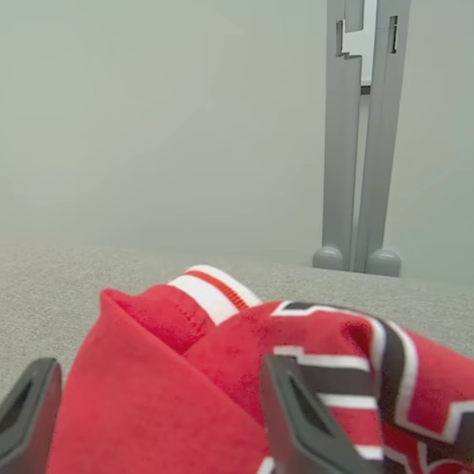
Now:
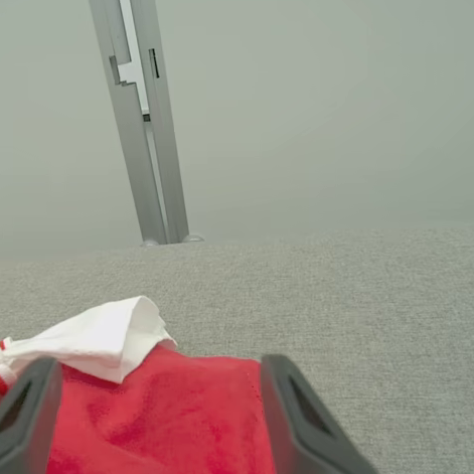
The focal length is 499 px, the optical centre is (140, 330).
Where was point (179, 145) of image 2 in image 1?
[402, 139]
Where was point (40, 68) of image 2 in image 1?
[249, 27]
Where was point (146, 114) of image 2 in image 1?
[366, 86]
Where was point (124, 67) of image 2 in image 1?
[351, 36]
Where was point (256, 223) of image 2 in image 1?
out of view
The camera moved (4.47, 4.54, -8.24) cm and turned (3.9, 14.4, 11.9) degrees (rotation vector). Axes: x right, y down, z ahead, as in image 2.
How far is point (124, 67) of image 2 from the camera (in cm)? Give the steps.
Same point in image 1: (351, 36)
Lens distortion: too large to triangulate
Depth ≈ 65.4 cm
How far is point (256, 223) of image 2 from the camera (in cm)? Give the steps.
Same point in image 1: out of view, so can't triangulate
Depth ≈ 72.9 cm
